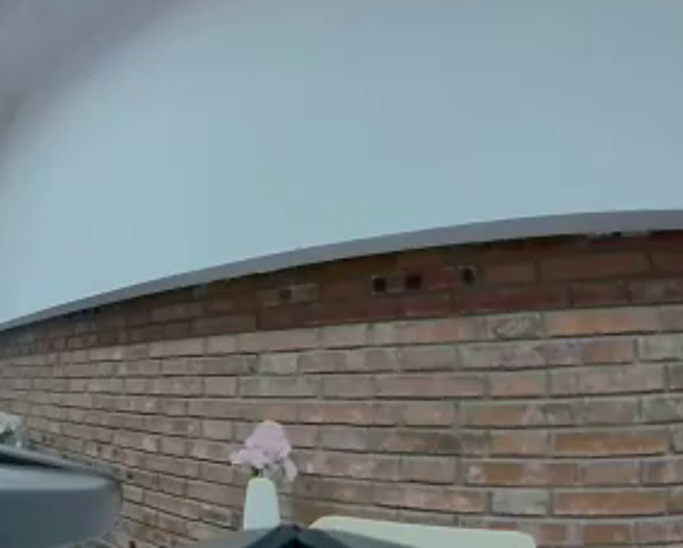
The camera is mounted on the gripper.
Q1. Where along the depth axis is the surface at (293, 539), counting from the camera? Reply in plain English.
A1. From the viewpoint of this photo, the surface at (293, 539) is 3.5 inches away.

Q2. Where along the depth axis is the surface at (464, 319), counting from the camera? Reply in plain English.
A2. From the viewpoint of this photo, the surface at (464, 319) is 28.9 inches away.

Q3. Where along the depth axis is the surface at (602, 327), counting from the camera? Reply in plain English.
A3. From the viewpoint of this photo, the surface at (602, 327) is 25.0 inches away.

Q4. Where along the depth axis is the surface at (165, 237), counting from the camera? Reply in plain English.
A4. From the viewpoint of this photo, the surface at (165, 237) is 36.4 inches away.

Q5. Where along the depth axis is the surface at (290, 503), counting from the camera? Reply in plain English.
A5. From the viewpoint of this photo, the surface at (290, 503) is 28.3 inches away.

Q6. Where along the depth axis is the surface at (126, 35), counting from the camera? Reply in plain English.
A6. From the viewpoint of this photo, the surface at (126, 35) is 58.1 inches away.

